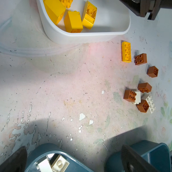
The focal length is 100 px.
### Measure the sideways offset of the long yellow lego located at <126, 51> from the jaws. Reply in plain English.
188 mm right, approximately.

